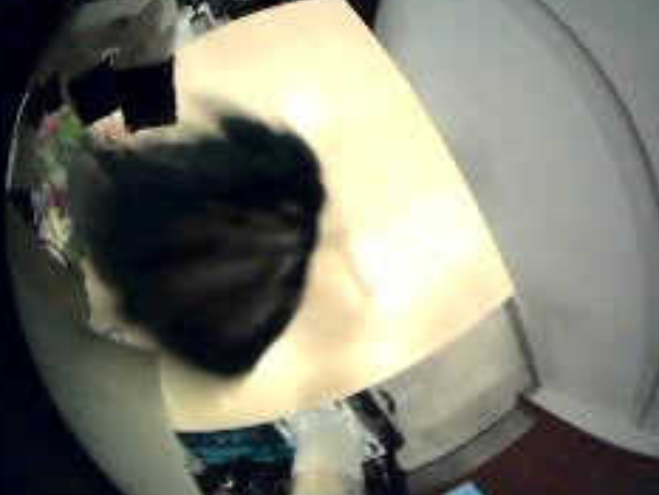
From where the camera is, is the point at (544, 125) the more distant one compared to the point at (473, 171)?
No.
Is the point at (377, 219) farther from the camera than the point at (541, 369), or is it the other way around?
point at (541, 369)
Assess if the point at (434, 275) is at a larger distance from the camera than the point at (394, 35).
No.
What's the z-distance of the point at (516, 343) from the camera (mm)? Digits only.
902
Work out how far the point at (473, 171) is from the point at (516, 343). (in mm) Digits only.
1065
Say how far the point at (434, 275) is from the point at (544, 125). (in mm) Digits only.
594
